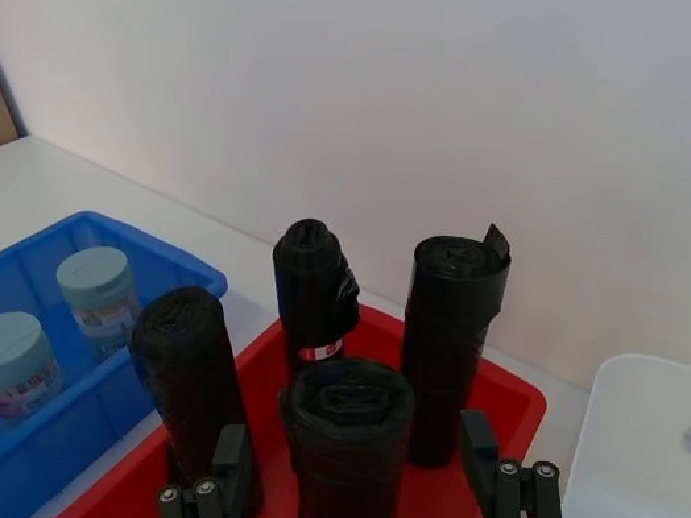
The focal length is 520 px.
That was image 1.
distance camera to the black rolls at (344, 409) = 19 centimeters
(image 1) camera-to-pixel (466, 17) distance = 31 centimeters
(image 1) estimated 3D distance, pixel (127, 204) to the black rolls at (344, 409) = 48 centimeters
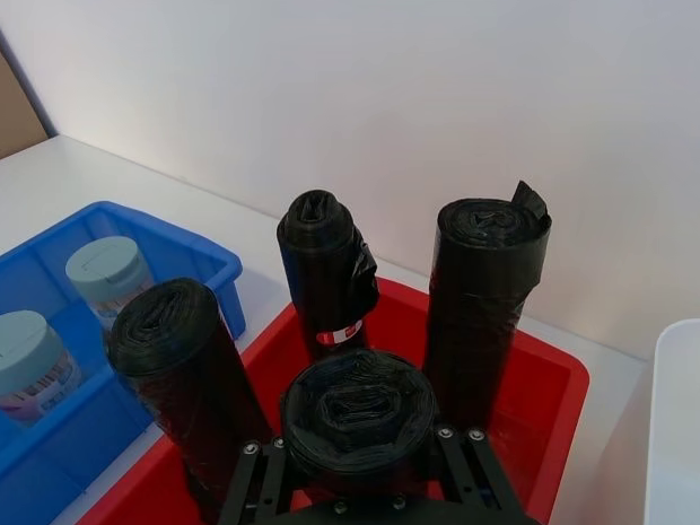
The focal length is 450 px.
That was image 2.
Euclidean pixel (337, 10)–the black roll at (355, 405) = 27 centimeters
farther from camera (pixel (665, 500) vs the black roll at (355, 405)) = pixel (665, 500)
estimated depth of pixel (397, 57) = 29 centimeters
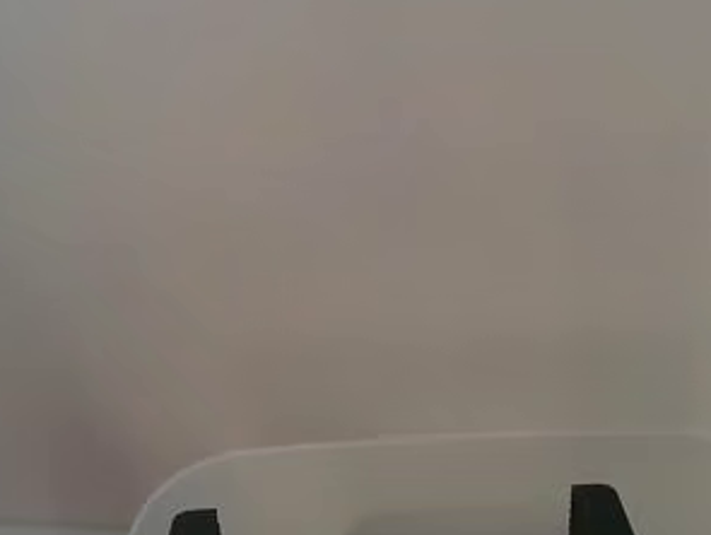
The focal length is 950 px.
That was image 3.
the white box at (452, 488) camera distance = 31 centimeters
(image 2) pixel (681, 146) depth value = 23 centimeters
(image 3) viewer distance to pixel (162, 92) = 34 centimeters
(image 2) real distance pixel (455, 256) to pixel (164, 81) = 39 centimeters
